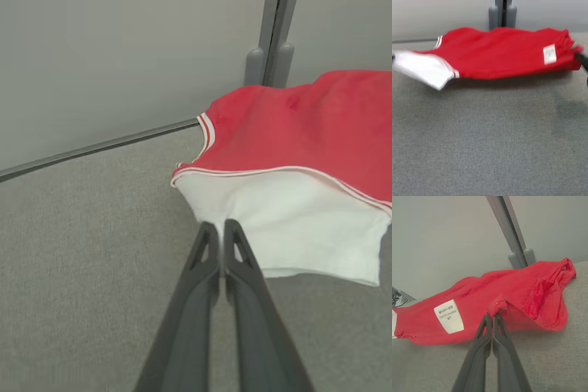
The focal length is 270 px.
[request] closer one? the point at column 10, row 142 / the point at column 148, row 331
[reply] The point at column 148, row 331.
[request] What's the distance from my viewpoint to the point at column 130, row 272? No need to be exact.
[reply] 27 cm.
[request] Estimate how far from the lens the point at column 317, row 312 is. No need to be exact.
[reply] 23 cm.
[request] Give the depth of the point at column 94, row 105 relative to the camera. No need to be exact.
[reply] 59 cm.
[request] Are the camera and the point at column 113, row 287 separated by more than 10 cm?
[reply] Yes.
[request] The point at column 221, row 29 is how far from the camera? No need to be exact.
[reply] 51 cm.
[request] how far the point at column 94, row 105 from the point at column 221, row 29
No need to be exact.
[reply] 30 cm.
